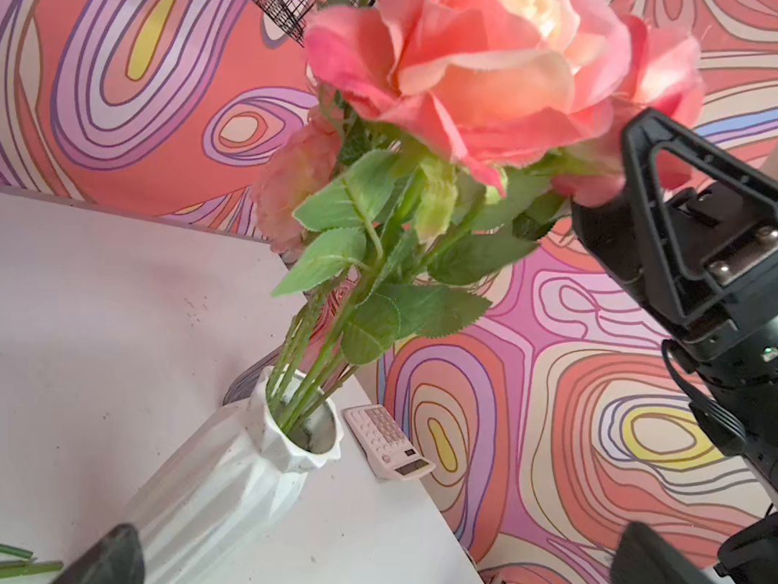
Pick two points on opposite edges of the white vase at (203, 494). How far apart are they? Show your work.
Physical span: about 7.3 cm
Edge pixels: (169, 459), (248, 541)
Span in pixels = sqrt((248 - 169)^2 + (541 - 459)^2) = 114 px
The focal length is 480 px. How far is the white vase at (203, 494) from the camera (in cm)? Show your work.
Depth = focal length * physical span / span in pixels = 480 * 7.3 / 114 = 30.7 cm
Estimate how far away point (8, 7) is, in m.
0.492
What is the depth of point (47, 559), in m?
0.372
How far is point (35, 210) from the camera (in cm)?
59.6
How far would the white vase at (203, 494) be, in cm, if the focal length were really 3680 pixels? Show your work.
Depth = focal length * physical span / span in pixels = 3680 * 7.3 / 114 = 235.6 cm
